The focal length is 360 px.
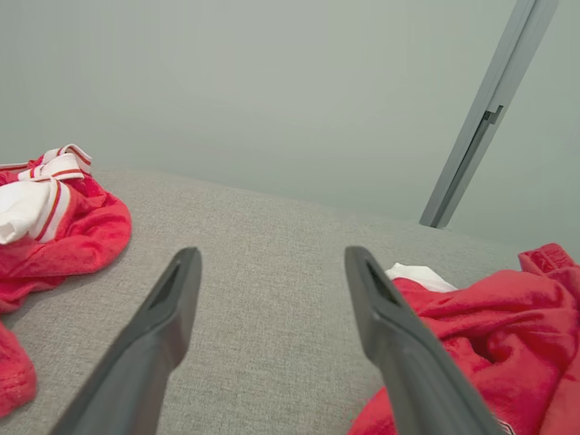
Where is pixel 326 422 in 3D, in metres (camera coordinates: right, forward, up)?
(0.020, 0.193, -0.112)

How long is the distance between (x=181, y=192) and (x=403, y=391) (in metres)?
0.375

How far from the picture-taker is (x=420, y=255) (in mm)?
377

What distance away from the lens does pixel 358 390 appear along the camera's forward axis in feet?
0.699

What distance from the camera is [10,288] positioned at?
207 millimetres

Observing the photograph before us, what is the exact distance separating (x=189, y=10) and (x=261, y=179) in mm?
313

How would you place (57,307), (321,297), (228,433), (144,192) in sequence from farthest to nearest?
1. (144,192)
2. (321,297)
3. (57,307)
4. (228,433)

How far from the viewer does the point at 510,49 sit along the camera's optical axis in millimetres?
613

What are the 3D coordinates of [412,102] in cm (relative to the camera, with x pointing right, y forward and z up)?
(21.7, 65.3, 20.5)

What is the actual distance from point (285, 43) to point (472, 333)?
0.544 meters

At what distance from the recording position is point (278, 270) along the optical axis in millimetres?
298

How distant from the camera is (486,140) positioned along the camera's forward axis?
68.7 centimetres

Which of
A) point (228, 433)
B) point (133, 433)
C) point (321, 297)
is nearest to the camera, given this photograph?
point (133, 433)

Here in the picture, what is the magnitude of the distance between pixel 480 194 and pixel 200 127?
1.865ft

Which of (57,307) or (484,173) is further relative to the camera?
(484,173)

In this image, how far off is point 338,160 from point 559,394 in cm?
55.8

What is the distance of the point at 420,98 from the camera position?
2.129 feet

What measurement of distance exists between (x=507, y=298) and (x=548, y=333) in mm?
30

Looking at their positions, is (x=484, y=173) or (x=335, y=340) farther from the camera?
(x=484, y=173)

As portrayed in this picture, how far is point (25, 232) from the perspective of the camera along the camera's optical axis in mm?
205

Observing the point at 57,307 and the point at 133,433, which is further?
the point at 57,307

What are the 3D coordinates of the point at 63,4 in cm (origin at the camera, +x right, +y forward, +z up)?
(-37.3, 58.3, 35.2)

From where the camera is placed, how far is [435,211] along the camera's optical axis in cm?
75.3
